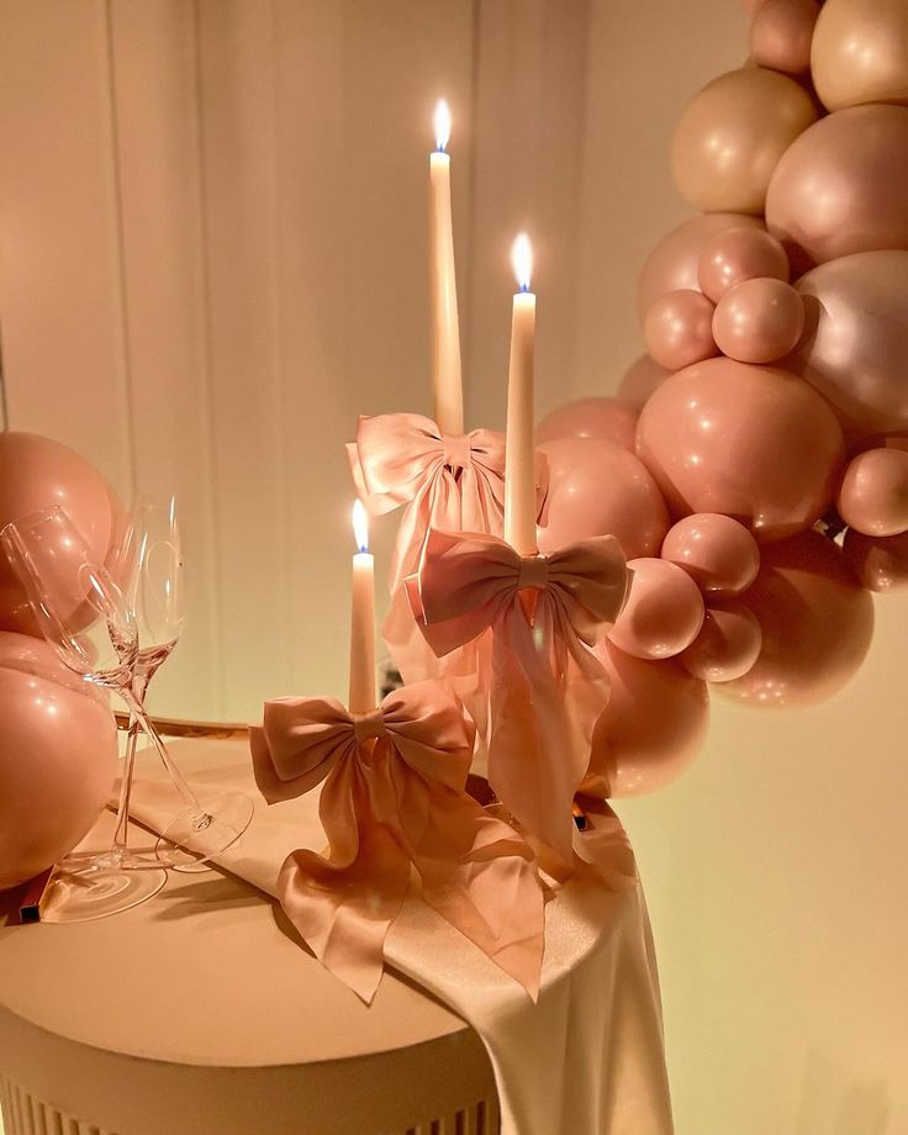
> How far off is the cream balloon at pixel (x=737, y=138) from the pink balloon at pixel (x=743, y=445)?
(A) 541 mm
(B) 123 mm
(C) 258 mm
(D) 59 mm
(C)
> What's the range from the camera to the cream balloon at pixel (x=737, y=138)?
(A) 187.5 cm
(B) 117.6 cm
(B)
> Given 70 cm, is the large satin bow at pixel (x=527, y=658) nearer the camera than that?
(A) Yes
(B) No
(B)
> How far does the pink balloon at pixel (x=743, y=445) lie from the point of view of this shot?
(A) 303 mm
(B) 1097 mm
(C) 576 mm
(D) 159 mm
(B)
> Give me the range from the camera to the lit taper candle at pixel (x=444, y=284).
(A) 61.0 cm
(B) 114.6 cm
(B)
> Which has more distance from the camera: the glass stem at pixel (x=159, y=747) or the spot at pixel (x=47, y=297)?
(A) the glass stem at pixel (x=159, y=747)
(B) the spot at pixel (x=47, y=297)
(B)
